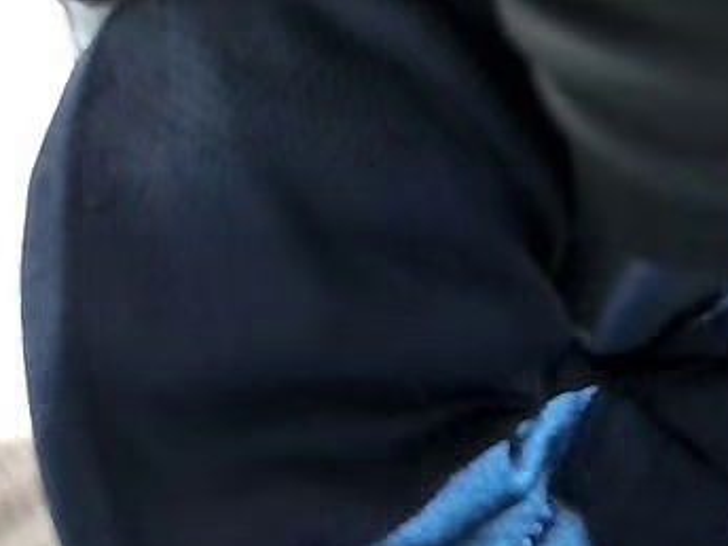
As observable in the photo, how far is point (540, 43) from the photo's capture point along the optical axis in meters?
0.066

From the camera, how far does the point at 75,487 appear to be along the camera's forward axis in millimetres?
68

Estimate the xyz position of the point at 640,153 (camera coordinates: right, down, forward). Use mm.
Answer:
(28, -12, 74)

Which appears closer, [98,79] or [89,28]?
[98,79]

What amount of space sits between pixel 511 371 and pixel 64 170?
0.058 metres

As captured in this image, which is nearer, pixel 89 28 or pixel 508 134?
pixel 508 134

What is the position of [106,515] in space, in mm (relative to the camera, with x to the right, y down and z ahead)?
(-28, 26, 69)

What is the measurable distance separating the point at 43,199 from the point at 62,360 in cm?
1.9

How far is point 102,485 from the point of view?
0.225 feet

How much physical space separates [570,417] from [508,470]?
17 mm

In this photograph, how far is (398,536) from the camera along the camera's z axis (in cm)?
7.5

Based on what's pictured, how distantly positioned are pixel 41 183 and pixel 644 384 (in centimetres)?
8.1

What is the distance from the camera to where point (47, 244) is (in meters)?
0.070

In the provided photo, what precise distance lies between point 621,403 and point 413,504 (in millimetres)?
35

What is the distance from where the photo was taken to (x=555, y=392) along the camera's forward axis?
0.093 metres

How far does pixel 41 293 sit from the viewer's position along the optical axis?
0.070 meters

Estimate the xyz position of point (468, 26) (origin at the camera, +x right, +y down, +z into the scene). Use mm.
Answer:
(11, -26, 74)

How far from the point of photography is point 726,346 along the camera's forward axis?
0.094m

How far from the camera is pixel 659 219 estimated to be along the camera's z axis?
0.082 m

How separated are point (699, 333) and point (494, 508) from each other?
3.7cm
